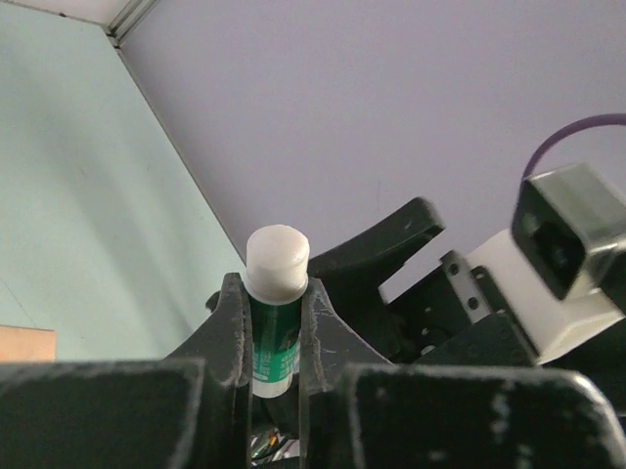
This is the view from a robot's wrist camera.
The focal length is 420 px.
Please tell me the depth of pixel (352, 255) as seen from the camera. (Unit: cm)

21.8

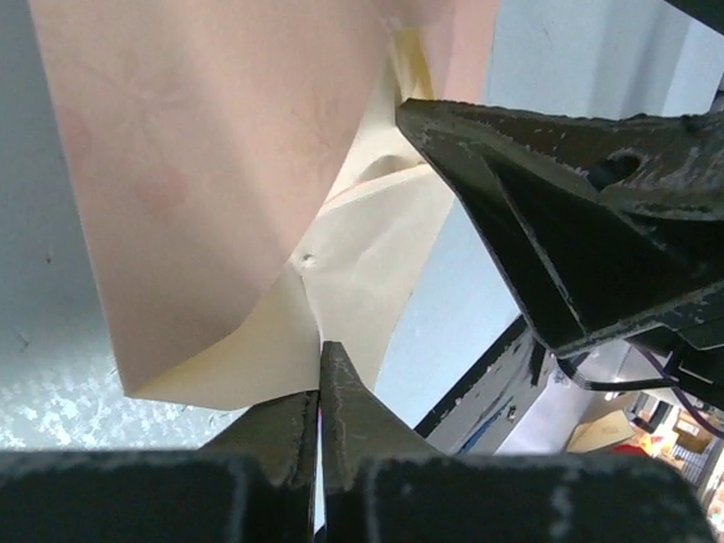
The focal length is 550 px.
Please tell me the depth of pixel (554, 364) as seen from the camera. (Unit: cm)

44.5

